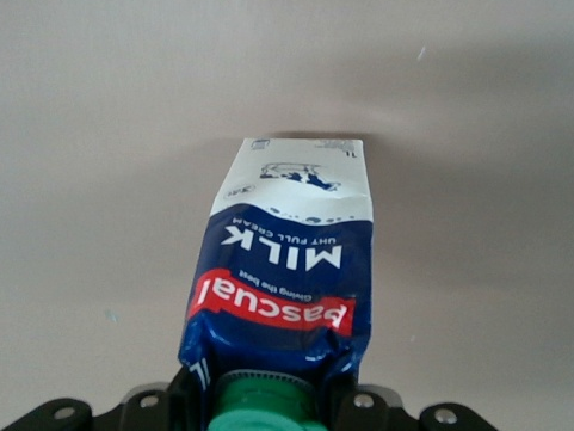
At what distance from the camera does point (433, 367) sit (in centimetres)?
37.5

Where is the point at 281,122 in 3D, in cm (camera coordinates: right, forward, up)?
(-0.4, 32.1, 6.5)

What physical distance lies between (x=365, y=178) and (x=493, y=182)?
0.511 ft

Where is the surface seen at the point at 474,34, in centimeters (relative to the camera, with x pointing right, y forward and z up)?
(11.8, 28.4, 11.4)

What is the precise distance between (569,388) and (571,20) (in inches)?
11.01

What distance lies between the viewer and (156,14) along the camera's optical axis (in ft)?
1.004

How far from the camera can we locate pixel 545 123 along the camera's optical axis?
0.297 metres

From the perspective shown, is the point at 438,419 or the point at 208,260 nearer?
the point at 438,419

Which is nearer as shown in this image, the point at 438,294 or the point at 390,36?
the point at 390,36

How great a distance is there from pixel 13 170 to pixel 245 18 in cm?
21.7

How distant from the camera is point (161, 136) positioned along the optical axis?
0.336m

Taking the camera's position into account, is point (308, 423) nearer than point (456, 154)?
Yes

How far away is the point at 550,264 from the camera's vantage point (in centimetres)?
33.1

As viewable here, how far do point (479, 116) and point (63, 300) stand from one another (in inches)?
14.21

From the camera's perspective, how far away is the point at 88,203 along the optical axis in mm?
364

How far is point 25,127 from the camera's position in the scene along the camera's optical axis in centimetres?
34.8

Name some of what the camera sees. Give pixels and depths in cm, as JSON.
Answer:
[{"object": "carton", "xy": [281, 297], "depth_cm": 13.7}]

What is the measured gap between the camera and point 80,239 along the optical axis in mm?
376
